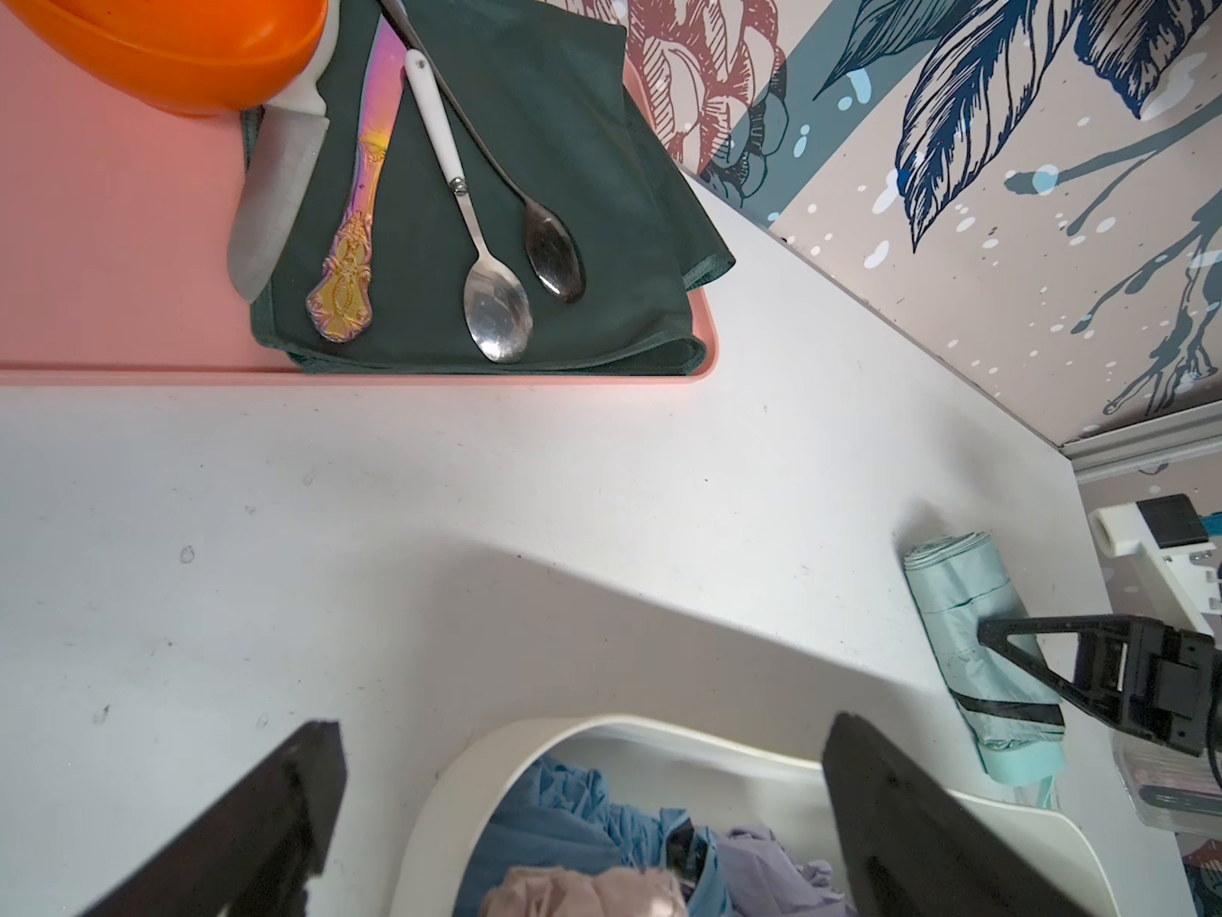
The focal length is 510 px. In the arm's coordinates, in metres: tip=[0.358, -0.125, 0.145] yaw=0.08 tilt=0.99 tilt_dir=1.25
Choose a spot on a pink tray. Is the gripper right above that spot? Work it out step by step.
Pink tray: at (47, 202)
Spot straight below the gripper: (412, 712)
Offset right in the picture: about -0.153 m
Offset up in the picture: about 0.161 m
Picture right, in the arm's axes = (cos(yaw), sin(yaw)) = (cos(0.08), sin(0.08)) = (0.997, 0.080)
Picture up, in the arm's axes = (-sin(yaw), cos(yaw)) = (-0.080, 0.997)
Move = offset right * picture right + offset up * picture up = -0.153 * (0.997, 0.080) + 0.161 * (-0.080, 0.997) = (-0.165, 0.148) m
Goal = tip + move = (0.358, -0.125) + (-0.165, 0.148) = (0.193, 0.023) m
Distance to move = sqrt((-0.165)^2 + 0.148^2) = 0.222 m
Lined up (within 0.02 m)? 0.222 >= 0.02, so no
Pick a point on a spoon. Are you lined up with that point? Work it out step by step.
Spoon: at (496, 300)
Spot straight below the gripper: (412, 712)
Offset right in the picture: about 0.015 m
Offset up in the picture: about 0.179 m
Picture right, in the arm's axes = (cos(yaw), sin(yaw)) = (cos(0.08), sin(0.08)) = (0.997, 0.080)
Picture up, in the arm's axes = (-sin(yaw), cos(yaw)) = (-0.080, 0.997)
Move = offset right * picture right + offset up * picture up = 0.015 * (0.997, 0.080) + 0.179 * (-0.080, 0.997) = (0.001, 0.180) m
Goal = tip + move = (0.358, -0.125) + (0.001, 0.180) = (0.359, 0.055) m
Distance to move = sqrt(0.001^2 + 0.180^2) = 0.180 m
Lined up (within 0.02 m)? 0.180 >= 0.02, so no
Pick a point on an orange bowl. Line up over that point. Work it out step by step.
Orange bowl: at (266, 33)
Spot straight below the gripper: (412, 712)
Offset right in the picture: about -0.101 m
Offset up in the picture: about 0.240 m
Picture right, in the arm's axes = (cos(yaw), sin(yaw)) = (cos(0.08), sin(0.08)) = (0.997, 0.080)
Picture up, in the arm's axes = (-sin(yaw), cos(yaw)) = (-0.080, 0.997)
Move = offset right * picture right + offset up * picture up = -0.101 * (0.997, 0.080) + 0.240 * (-0.080, 0.997) = (-0.120, 0.231) m
Goal = tip + move = (0.358, -0.125) + (-0.120, 0.231) = (0.238, 0.106) m
Distance to move = sqrt((-0.120)^2 + 0.231^2) = 0.260 m
Lined up before the move (within 0.02 m)? 0.260 >= 0.02, so no
